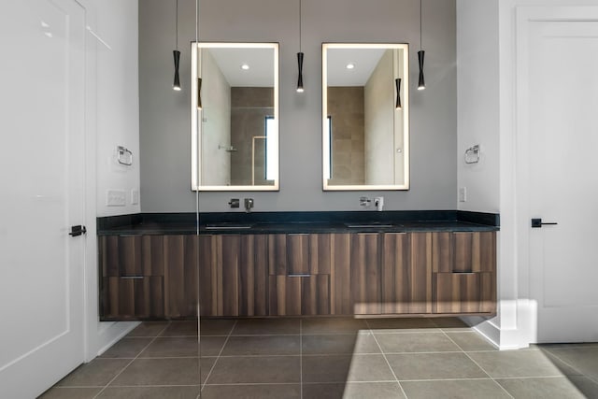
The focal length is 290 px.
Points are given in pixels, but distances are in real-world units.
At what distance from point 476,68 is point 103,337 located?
2739 mm

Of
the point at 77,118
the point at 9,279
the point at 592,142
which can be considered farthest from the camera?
the point at 592,142

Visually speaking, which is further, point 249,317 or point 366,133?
point 366,133

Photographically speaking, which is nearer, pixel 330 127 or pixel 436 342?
pixel 436 342

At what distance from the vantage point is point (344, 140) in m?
2.28

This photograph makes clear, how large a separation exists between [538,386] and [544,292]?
27.6 inches

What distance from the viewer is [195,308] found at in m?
1.23

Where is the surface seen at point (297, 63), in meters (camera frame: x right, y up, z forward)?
(-0.01, 1.10, 2.35)

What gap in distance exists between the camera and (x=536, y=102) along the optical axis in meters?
1.96

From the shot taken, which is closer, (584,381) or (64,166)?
(64,166)

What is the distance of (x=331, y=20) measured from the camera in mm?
2363

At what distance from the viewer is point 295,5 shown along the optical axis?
2.34m

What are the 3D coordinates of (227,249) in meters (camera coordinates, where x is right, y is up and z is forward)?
(-0.46, -0.32, 1.86)

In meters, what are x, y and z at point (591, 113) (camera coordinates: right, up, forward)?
(1.86, 0.54, 1.85)

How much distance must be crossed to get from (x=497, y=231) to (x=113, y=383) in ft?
7.36

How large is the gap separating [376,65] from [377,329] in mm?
1970

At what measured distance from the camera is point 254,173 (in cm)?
200

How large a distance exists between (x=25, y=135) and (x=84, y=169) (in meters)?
0.28

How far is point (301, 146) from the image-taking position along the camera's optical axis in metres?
2.36

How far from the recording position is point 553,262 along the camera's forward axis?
1.96 metres

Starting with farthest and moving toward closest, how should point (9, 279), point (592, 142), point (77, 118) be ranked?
1. point (592, 142)
2. point (77, 118)
3. point (9, 279)

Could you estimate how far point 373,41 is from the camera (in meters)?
2.37

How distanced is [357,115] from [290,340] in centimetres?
165
